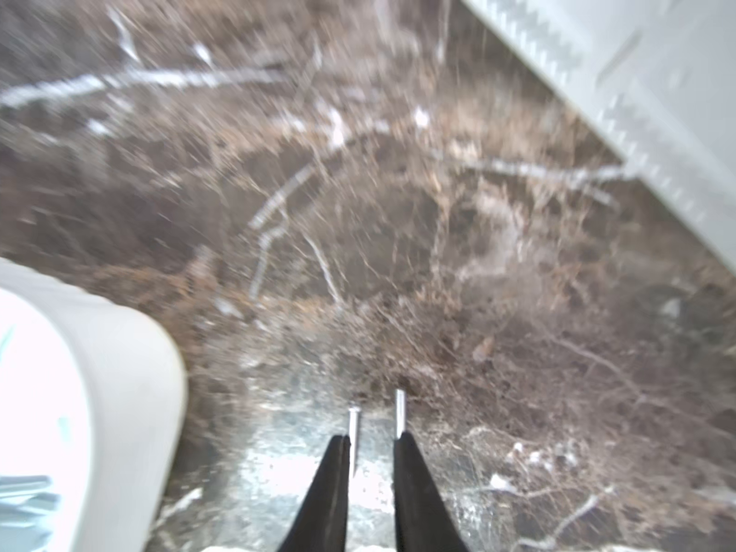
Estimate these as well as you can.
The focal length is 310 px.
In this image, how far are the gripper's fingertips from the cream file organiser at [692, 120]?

Something like 15.6 centimetres.

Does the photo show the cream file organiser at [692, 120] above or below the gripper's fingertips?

In the photo, the cream file organiser at [692, 120] is above the gripper's fingertips.

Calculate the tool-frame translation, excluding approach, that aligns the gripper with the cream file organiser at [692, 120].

It's 11.5 centimetres to the right and 8.5 centimetres up.

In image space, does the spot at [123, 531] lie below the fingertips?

Yes.

